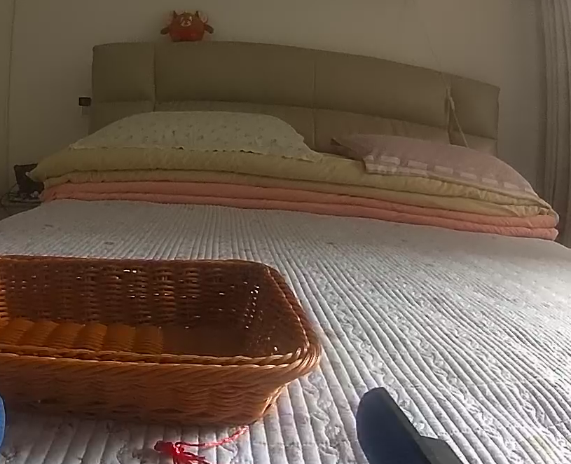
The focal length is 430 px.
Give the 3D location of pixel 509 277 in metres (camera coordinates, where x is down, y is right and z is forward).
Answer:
(0.075, 0.444, 0.763)

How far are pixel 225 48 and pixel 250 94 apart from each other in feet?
0.77

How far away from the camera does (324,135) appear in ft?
5.69

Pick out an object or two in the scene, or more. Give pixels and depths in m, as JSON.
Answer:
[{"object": "empty brown wicker basket", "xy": [108, 339], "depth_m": 0.326}]

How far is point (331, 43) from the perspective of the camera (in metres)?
1.87

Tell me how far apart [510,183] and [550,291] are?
78.2 centimetres

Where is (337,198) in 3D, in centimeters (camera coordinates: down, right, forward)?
(-9.7, 15.2, 125.1)

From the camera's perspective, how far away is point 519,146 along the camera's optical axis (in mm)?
2036

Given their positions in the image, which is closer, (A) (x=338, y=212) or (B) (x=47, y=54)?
(A) (x=338, y=212)

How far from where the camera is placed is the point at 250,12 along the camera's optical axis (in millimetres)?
1807

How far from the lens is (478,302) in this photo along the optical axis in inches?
23.02

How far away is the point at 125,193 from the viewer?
1158 mm

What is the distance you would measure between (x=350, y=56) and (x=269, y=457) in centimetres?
182.1

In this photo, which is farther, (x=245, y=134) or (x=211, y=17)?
(x=211, y=17)

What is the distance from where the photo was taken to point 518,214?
1351mm

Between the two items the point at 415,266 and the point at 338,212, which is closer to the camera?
the point at 415,266

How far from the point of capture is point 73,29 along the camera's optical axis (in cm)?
172.9

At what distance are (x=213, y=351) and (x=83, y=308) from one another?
5.00 inches
